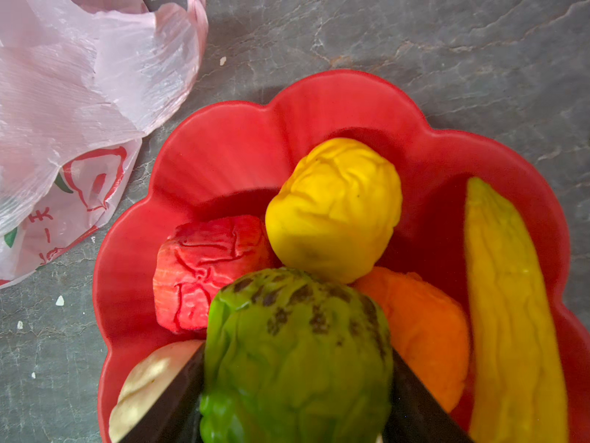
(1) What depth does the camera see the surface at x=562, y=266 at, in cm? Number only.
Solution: 10.7
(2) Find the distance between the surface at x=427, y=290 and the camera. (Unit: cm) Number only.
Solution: 11.4
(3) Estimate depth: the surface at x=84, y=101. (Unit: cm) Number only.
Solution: 14.9
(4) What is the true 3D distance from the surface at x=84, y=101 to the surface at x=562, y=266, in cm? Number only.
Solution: 26.1
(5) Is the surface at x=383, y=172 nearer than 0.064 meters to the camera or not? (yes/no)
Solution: no
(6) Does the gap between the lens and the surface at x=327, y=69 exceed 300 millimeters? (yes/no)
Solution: no
